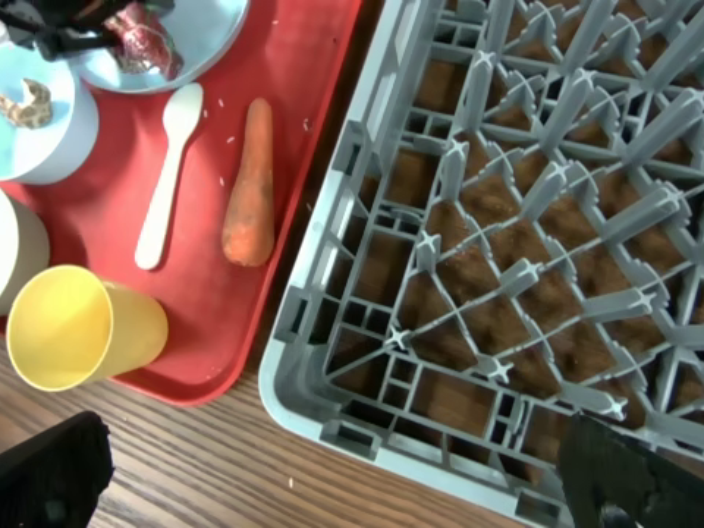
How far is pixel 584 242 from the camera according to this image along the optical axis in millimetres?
325

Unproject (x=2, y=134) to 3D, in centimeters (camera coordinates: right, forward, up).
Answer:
(-30.3, 39.6, 11.3)

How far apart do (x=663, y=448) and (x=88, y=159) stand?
47.1 cm

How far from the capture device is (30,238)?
0.352 metres

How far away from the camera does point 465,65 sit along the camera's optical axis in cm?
35.5

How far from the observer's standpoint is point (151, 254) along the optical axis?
14.38 inches

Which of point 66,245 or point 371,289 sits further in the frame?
point 66,245

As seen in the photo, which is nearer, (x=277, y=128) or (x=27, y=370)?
(x=27, y=370)

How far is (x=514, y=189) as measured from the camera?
32.3cm

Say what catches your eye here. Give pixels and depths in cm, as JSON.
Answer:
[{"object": "carrot", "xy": [250, 184], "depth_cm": 33.8}]

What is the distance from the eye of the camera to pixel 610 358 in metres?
0.308

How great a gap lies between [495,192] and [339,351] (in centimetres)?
15.5

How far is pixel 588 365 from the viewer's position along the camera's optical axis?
0.310m

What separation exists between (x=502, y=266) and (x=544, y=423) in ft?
0.341

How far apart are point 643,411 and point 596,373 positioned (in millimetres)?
32

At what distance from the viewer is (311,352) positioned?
0.289m

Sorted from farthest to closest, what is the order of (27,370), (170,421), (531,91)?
1. (170,421)
2. (531,91)
3. (27,370)

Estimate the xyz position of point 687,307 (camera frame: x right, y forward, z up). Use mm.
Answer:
(204, 295, -26)
